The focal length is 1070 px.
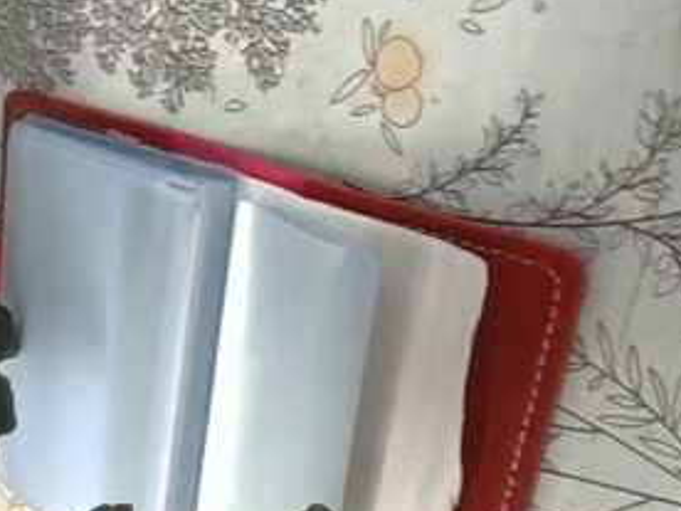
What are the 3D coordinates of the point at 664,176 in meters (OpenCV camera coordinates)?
(0.051, -0.012, 0.179)

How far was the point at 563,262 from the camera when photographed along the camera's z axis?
0.188 metres

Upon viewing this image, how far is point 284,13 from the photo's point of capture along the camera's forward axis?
8.67 inches

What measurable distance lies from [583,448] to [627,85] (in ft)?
0.203

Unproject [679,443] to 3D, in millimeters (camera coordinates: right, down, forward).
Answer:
(56, 31, 182)

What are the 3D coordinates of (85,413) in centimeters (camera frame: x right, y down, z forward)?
(-6.1, 3.7, 24.7)

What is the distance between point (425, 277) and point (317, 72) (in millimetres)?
50

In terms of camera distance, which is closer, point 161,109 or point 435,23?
point 435,23

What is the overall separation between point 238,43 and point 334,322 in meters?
0.064

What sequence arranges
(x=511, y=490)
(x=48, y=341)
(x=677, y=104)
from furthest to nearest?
1. (x=48, y=341)
2. (x=511, y=490)
3. (x=677, y=104)

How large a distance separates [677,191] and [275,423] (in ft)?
0.290

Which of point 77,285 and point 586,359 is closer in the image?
point 586,359

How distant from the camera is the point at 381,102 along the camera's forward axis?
209mm

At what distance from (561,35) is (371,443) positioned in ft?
0.262

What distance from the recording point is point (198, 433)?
0.228 metres

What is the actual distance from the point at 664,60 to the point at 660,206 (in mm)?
22

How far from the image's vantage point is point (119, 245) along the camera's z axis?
23.4 cm

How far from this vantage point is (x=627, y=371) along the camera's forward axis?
0.611ft

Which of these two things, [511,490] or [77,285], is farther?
[77,285]

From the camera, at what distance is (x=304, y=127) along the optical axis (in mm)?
221

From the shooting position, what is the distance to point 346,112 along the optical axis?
214 mm

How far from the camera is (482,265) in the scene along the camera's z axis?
19.2 cm

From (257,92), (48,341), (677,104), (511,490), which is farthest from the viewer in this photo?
(48,341)
